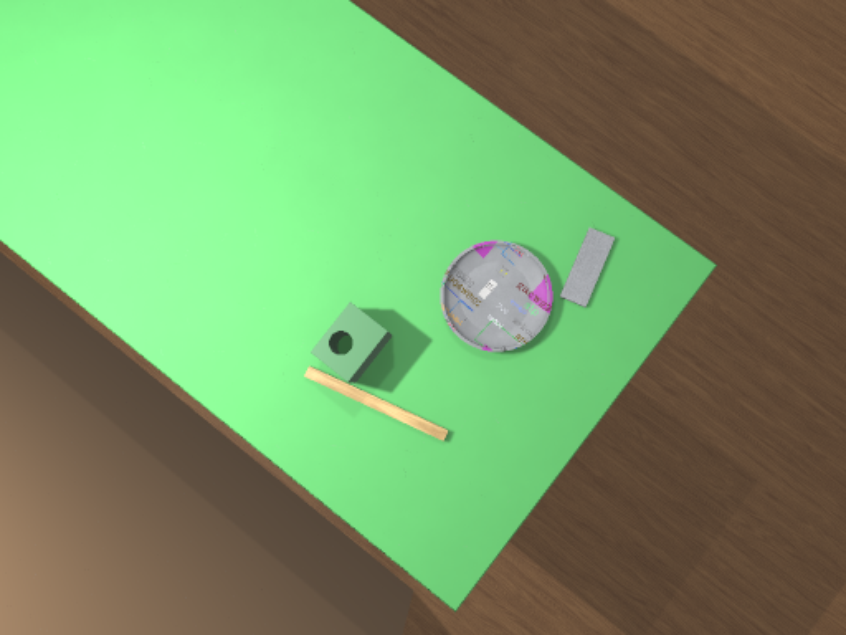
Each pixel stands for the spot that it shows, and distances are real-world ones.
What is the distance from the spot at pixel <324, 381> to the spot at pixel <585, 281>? About 36 cm
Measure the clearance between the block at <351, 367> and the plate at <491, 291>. About 7 cm
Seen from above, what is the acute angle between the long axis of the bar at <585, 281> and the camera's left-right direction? About 66°
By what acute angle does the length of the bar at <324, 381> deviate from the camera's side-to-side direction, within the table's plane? About 25°
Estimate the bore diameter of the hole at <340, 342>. About 3 cm
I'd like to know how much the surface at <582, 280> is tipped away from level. About 0°
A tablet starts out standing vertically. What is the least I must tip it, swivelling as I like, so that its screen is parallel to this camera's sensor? About 83°
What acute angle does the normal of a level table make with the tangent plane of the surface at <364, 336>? About 90°
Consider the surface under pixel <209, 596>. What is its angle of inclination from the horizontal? About 90°
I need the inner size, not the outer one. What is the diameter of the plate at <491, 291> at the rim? About 13 cm
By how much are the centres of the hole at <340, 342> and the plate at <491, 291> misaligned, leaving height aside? About 20 cm
